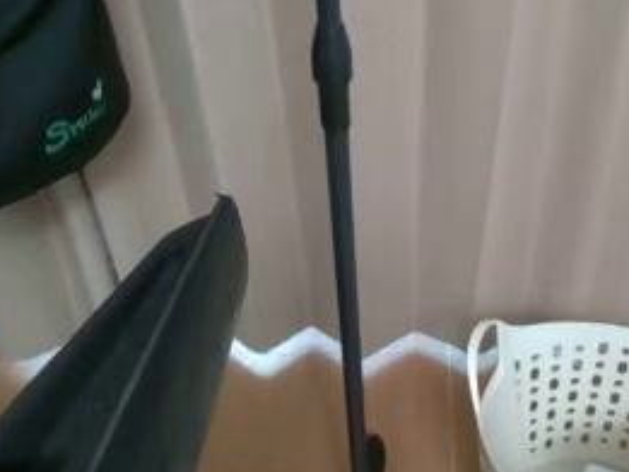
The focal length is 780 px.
i need the depth for the spot at (x=509, y=273)
(A) 2.5 m
(B) 0.4 m
(C) 1.4 m
(D) 0.8 m
C
What's the range from the camera to the spot at (x=444, y=326)?
(A) 1.5 m
(B) 0.9 m
A
Guess how far the spot at (x=338, y=470) is from the lens.
(A) 0.8 m
(B) 1.3 m
B
